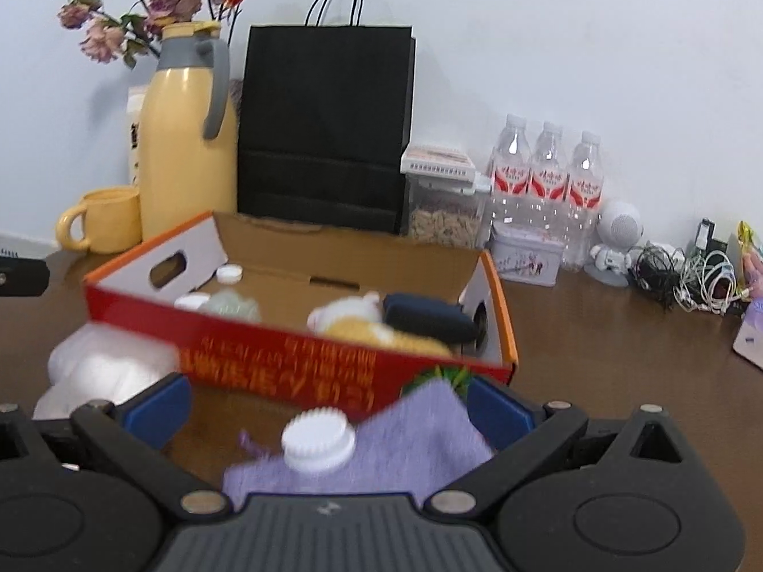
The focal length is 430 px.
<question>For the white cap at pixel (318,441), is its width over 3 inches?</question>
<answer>No.</answer>
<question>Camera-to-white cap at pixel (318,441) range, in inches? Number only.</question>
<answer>8.4</answer>
